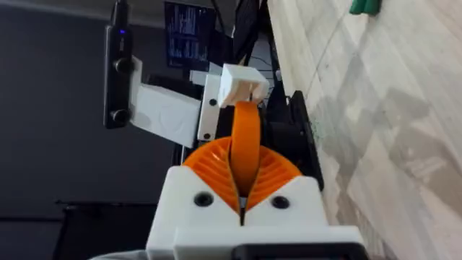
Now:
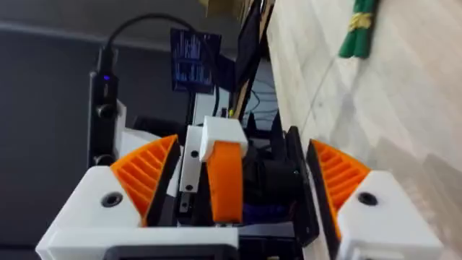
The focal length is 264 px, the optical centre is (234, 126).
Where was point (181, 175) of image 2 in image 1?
[199, 124]
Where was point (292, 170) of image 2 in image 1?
[298, 130]
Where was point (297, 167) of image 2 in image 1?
[302, 128]
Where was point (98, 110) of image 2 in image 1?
[115, 64]
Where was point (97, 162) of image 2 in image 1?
[114, 118]
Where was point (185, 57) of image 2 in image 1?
[180, 32]
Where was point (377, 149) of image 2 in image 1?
[385, 100]
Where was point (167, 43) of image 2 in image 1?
[160, 19]
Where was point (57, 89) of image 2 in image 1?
[48, 66]
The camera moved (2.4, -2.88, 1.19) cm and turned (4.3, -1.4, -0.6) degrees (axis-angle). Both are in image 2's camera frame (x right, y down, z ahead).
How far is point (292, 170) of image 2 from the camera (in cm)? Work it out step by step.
In image 1: (298, 130)
Lens distortion: small
With the camera's turn undone = (298, 130) rotated by (-4.3, 1.4, 0.6) degrees = (305, 151)
Parallax in y = 151 - 170 = -19 px
Pixels from centre = 151 - 126 = 25 px
Depth = (focal length * move down - pixels from centre * move ahead) / parallax = (264 * (-2.88) - 25 * 1.19) / (-19) = (-760.32 - 29.75) / (-19) = -790.07 / (-19) = 41.6 cm
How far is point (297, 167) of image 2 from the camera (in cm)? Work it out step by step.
In image 1: (302, 128)
Lens distortion: small
With the camera's turn undone = (302, 128) rotated by (-4.3, 1.4, 0.6) degrees = (309, 149)
Parallax in y = 149 - 167 = -18 px
Pixels from centre = 149 - 126 = 23 px
Depth = (focal length * move down - pixels from centre * move ahead) / parallax = (264 * (-2.88) - 23 * 1.19) / (-18) = (-760.32 - 27.37) / (-18) = -787.69 / (-18) = 43.8 cm
